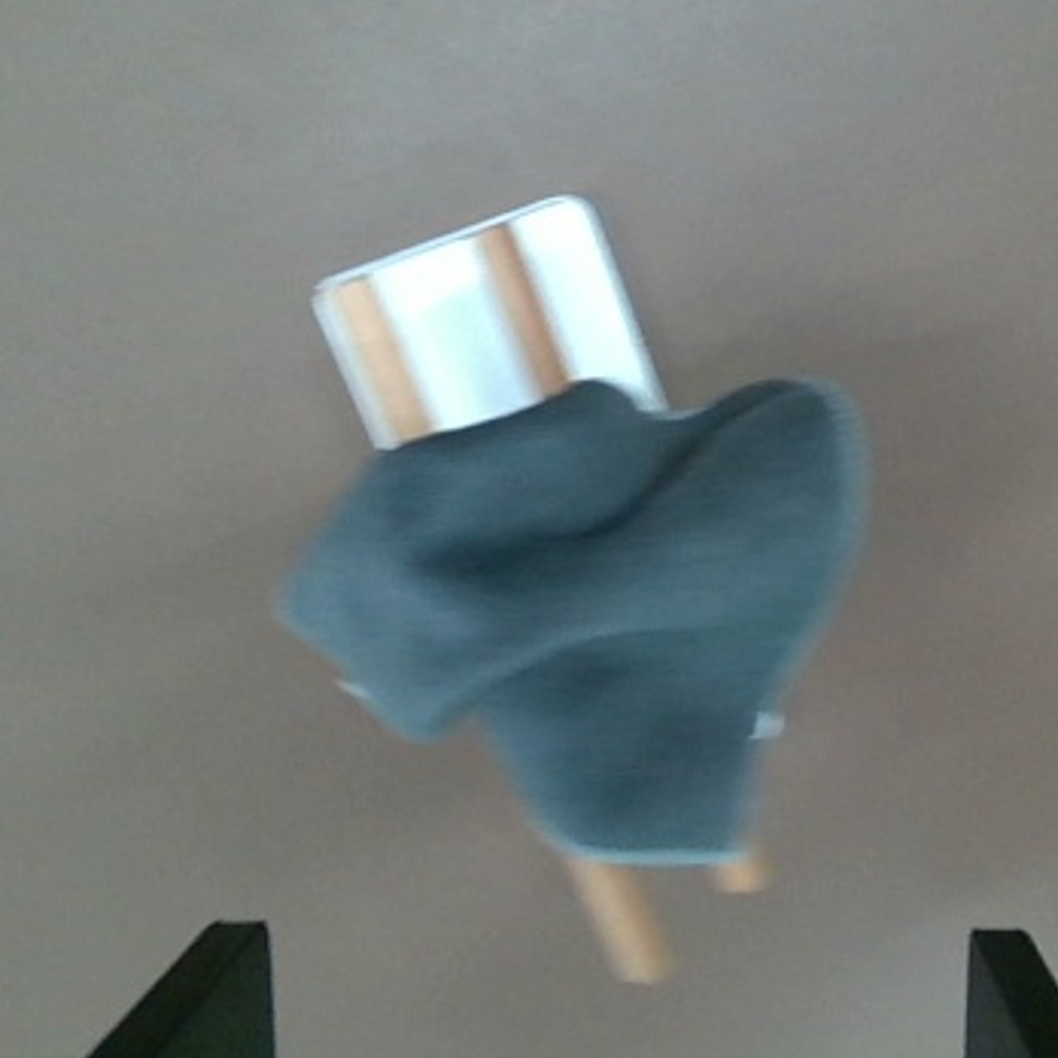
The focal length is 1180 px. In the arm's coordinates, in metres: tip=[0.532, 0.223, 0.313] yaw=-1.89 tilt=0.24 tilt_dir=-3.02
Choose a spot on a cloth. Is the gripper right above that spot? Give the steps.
Cloth: at (600, 576)
Where the gripper would land: (594, 518)
Offset right in the picture ≈ 0.002 m
Offset up in the picture ≈ -0.014 m
Picture right, in the arm's axes = (cos(yaw), sin(yaw)) = (cos(-1.89), sin(-1.89)) = (-0.314, -0.949)
Picture up, in the arm's axes = (-sin(yaw), cos(yaw)) = (0.949, -0.314)
Move = offset right × picture right + offset up × picture up = 0.002 × (-0.314, -0.949) + (-0.014) × (0.949, -0.314) = (-0.014, 0.002) m
Target = tip + move = (0.532, 0.223) + (-0.014, 0.002) = (0.518, 0.225) m
Distance to move = √((-0.014)² + 0.002²) = 0.014 m
Lined up (within 0.02 m)? 0.014 < 0.02, so yes
